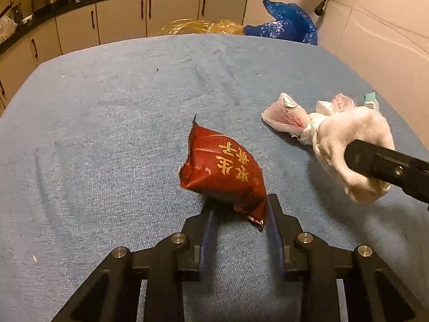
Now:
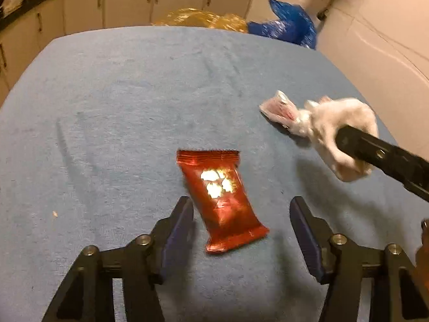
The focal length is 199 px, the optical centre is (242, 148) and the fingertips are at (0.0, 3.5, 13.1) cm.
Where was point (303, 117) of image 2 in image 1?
[314, 122]
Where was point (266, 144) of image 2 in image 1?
[271, 162]
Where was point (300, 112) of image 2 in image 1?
[311, 117]
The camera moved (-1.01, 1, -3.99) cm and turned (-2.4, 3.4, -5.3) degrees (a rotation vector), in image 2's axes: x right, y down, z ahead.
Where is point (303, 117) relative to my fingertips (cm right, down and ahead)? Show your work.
Same point in image 1: (314, 122)
Lens distortion: small
With the camera's turn undone = (314, 122) rotated by (2.4, -3.4, 5.3) degrees = (304, 120)
Shift in y = 120 - 117 = 3 px, too small to triangulate
Depth ~ 20.0 cm
Right of the camera ~ 6.5 cm
Down from the camera ~ -3.3 cm
Offset = (right, down, depth) - fingertips = (6.5, -3.3, 20.0) - (0.0, 3.5, 13.1) = (6.5, -6.8, 6.9) cm
Is that point where the fingertips would close? no
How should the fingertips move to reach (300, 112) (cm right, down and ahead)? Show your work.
Same point in image 1: (311, 117)
Lens distortion: small
With the camera's turn undone = (311, 117) rotated by (2.4, -3.4, 5.3) degrees = (301, 115)
Shift in y = 115 - 112 = 3 px, too small to triangulate
Depth ~ 20.4 cm
Right of the camera ~ 6.3 cm
Down from the camera ~ -3.8 cm
Offset = (right, down, depth) - fingertips = (6.3, -3.8, 20.4) - (0.0, 3.5, 13.1) = (6.3, -7.3, 7.3) cm
Is that point where the fingertips would close? no
